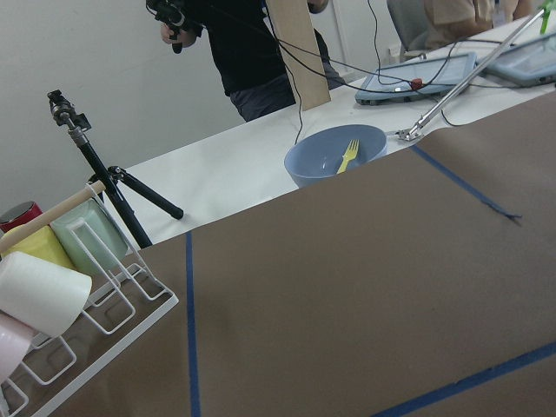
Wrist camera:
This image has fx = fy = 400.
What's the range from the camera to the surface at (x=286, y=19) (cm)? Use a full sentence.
The range from the camera to the surface at (x=286, y=19) is 109.1 centimetres.
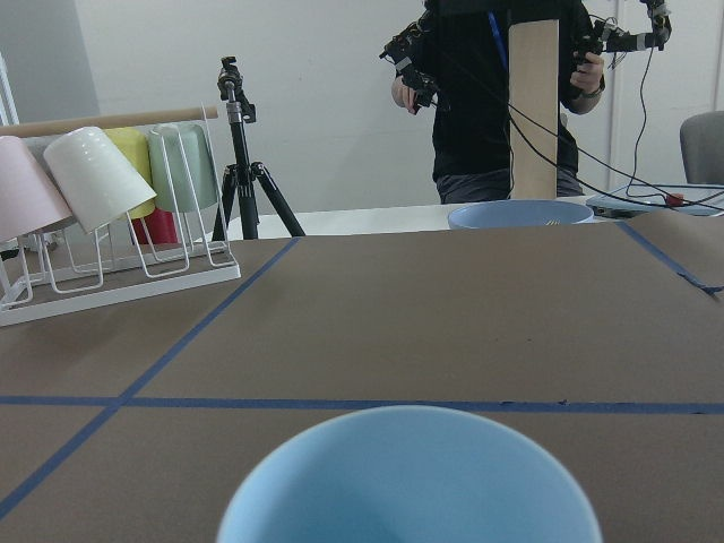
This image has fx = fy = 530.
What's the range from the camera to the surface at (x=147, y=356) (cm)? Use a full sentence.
The range from the camera to the surface at (x=147, y=356) is 39.3 centimetres.
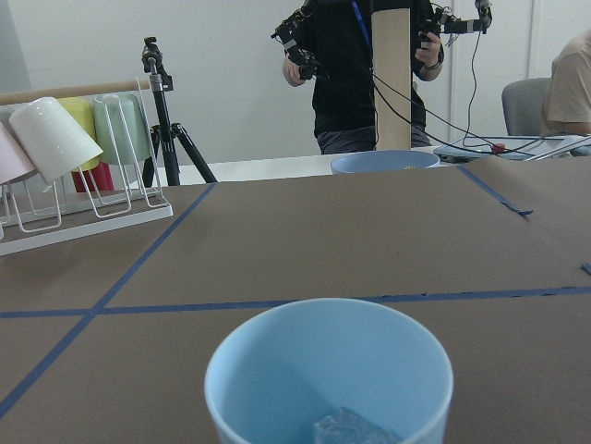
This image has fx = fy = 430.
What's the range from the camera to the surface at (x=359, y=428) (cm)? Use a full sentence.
The range from the camera to the surface at (x=359, y=428) is 16.8 centimetres.
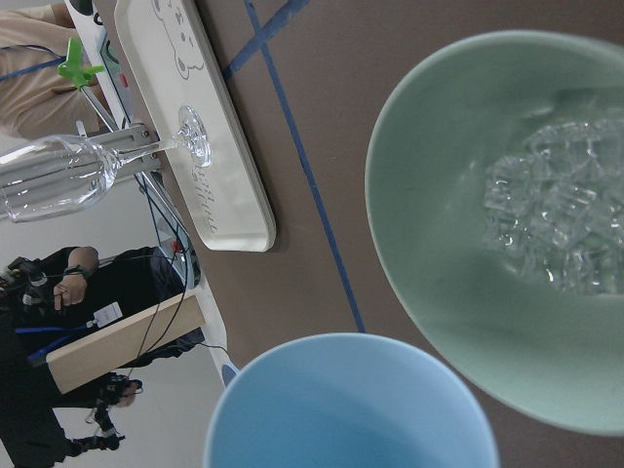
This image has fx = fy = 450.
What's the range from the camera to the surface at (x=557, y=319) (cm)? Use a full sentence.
The range from the camera to the surface at (x=557, y=319) is 19.3 centimetres.
